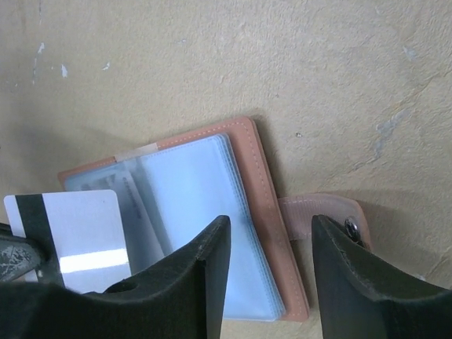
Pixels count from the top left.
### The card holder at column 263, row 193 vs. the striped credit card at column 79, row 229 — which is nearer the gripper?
card holder

